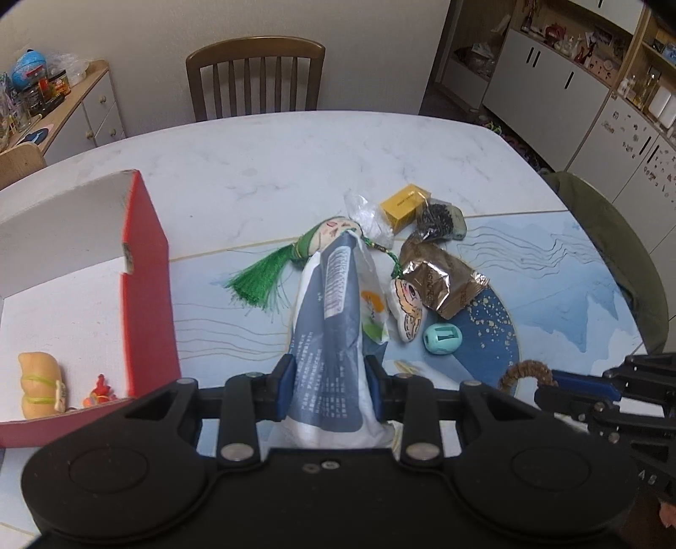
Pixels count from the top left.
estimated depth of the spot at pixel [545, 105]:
152.9 cm.
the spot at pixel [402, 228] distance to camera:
36.4 cm.
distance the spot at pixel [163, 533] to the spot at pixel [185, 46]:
119.4 cm.
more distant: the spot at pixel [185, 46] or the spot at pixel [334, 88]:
The spot at pixel [334, 88].
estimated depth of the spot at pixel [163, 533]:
3.4 cm.
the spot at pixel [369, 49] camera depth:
94.5 cm.
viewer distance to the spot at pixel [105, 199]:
23.7 cm.
